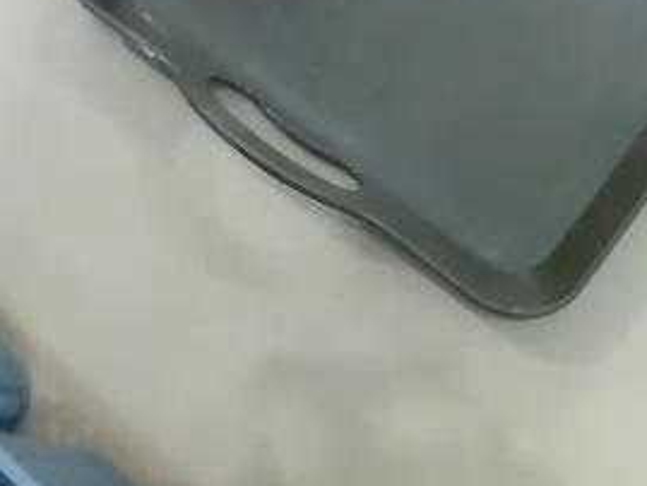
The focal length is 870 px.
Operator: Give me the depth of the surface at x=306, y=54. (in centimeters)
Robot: 40.5 cm.
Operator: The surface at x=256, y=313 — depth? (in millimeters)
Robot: 386 mm.
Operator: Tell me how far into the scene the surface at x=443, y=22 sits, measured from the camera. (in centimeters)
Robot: 40.3 cm.
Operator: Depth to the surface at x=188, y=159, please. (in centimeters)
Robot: 40.2 cm.
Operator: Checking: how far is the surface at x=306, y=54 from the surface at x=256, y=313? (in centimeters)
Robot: 12.4 cm.
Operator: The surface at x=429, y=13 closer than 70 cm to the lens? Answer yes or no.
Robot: Yes.
